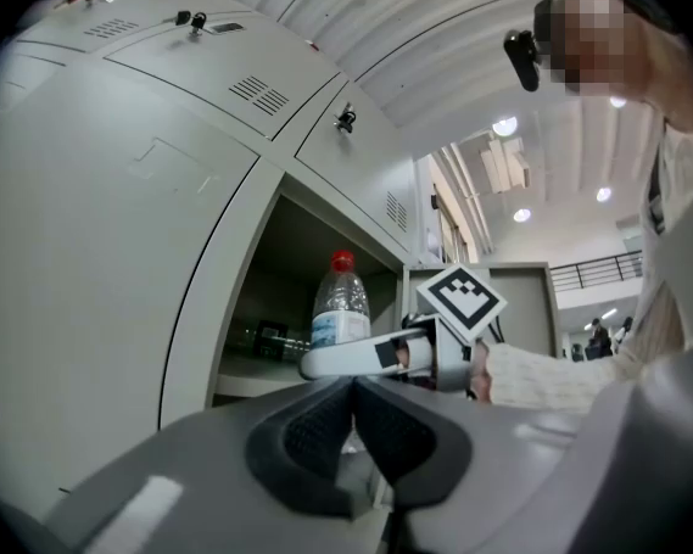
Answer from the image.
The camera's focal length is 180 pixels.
Could you estimate how far pixel column 223, row 161 is from the camera? Round it. Say it as you would aloud. thirteen centimetres
How much distance lies between pixel column 429, row 357 and pixel column 208, row 203, point to point? Round it. Say it as you would aloud. twenty-one centimetres
From the camera, how far is pixel column 208, row 203? Round it. Say it as you would aloud. twelve centimetres
What distance separates pixel column 389, row 402 from pixel column 223, row 161? Round it. Say it as you would aloud. twenty-two centimetres
Figure out whether pixel column 414, row 132 or pixel column 504, row 179 is nearer the camera. pixel column 414, row 132
What's the length of the vector from pixel column 418, row 192 to pixel column 504, row 179? Round it. Say it as you would aloud. four hundred nineteen centimetres
Going by depth from the camera, is pixel column 389, row 402 the nearer one relative to pixel column 418, row 192? yes
